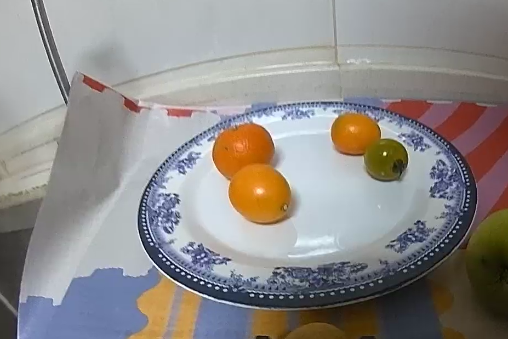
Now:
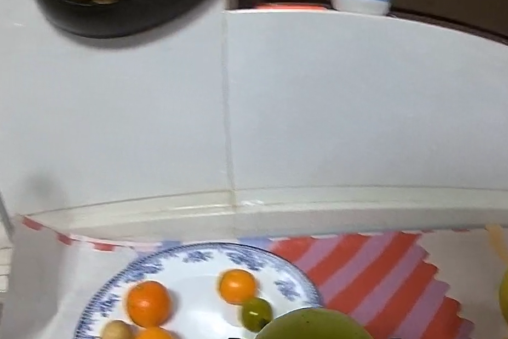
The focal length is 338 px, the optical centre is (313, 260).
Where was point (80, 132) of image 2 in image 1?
out of view
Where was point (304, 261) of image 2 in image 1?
[426, 119]
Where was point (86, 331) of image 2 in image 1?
[158, 189]
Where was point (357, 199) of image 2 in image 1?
[470, 67]
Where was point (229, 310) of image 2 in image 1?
[346, 162]
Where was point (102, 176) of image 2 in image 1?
[179, 36]
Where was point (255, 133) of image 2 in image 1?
out of view
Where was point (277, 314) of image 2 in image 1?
[406, 164]
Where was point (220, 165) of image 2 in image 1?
[322, 18]
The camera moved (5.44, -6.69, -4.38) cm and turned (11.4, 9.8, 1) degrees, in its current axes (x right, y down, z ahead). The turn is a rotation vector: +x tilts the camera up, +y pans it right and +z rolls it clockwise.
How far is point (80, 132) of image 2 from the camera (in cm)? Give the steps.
Same point in image 1: out of view, so can't triangulate
Depth by eye ≈ 26.9 cm
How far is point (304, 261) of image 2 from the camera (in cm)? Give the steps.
Same point in image 1: (426, 119)
Lens distortion: too large to triangulate
Depth by eye ≈ 34.7 cm
